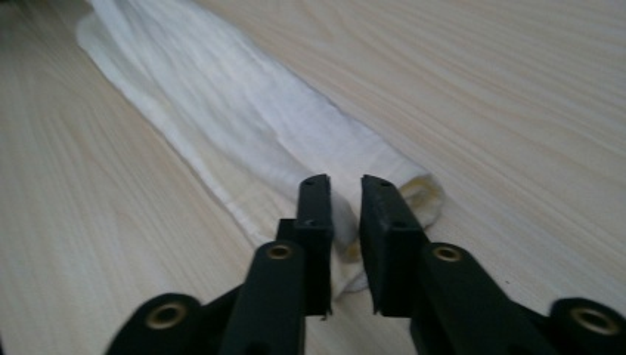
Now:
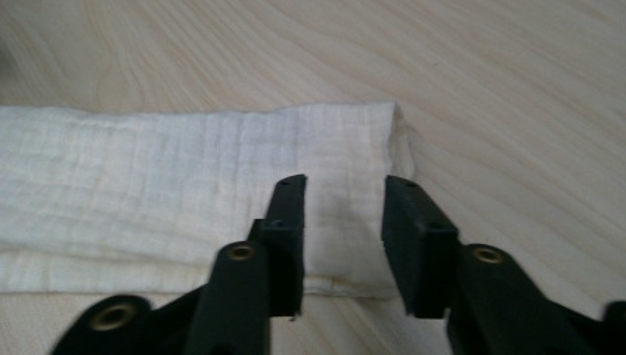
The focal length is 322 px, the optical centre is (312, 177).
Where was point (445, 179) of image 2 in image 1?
[487, 0]
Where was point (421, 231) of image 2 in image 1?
on the gripper
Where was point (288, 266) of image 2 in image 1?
on the gripper
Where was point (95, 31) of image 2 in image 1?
out of view
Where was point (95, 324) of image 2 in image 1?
on the gripper
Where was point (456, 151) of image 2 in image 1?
out of view
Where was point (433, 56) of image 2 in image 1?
out of view
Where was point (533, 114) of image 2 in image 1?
out of view
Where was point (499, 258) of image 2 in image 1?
on the gripper
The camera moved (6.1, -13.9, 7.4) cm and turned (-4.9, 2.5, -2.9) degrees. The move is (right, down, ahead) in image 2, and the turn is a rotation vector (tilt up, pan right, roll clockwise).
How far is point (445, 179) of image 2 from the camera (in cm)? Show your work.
Same point in image 1: (487, 0)
Lens distortion: small
Corrected for the turn = (487, 0) rotated by (4.9, -2.5, 2.9) degrees = (487, -24)
Shift in y = -24 - 179 = -203 px
Pixels from centre = -24 - 177 = -201 px
Depth = (focal length · move down - pixels from centre · move ahead) / shift = (322 · (-13.9) - (-201) · 7.4) / (-203) = (-4475.8 - (-1487.4)) / (-203) = -2988.4 / (-203) = 14.7 cm
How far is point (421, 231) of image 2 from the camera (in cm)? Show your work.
Same point in image 1: it moves with the camera, so can't triangulate
Depth by eye ≈ 6.9 cm
